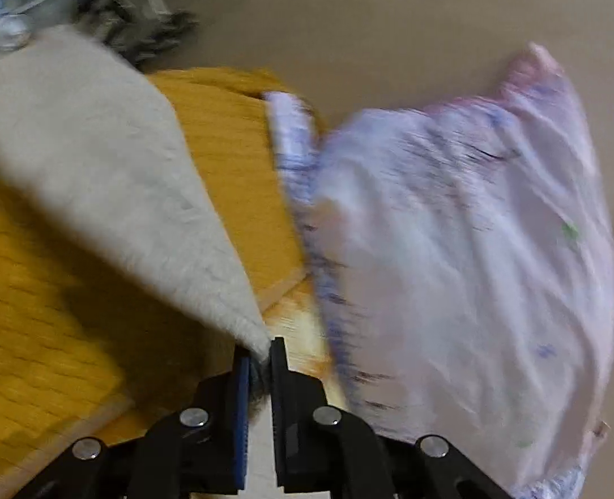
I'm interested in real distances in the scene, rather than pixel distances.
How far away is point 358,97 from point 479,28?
0.660 feet

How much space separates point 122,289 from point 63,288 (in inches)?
1.23

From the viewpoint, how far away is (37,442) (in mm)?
87

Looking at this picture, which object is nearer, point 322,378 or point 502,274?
point 502,274

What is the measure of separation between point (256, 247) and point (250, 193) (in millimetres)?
46

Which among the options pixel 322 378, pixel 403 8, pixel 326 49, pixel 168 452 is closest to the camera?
pixel 168 452

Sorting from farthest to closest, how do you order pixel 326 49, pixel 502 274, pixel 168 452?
1. pixel 326 49
2. pixel 502 274
3. pixel 168 452

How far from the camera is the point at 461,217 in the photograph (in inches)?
11.42

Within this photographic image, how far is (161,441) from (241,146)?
0.260 m

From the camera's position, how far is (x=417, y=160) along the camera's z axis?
312 mm

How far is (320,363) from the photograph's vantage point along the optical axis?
0.319m

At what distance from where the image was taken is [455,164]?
0.299 meters

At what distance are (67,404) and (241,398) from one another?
85mm

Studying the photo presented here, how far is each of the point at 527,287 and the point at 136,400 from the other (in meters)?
0.320

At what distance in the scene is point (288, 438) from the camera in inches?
2.85

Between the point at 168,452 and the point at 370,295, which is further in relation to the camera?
the point at 370,295

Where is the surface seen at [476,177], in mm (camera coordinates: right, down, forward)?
(158, -68, 293)

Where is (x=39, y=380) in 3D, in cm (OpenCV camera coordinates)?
(-10.1, 5.0, 9.8)

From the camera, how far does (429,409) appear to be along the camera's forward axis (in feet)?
1.041

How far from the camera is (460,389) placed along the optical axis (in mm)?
298

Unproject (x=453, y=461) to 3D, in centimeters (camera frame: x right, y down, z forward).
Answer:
(3.3, 4.4, 5.9)

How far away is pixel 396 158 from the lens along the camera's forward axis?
1.045 ft

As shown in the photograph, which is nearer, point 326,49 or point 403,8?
point 403,8
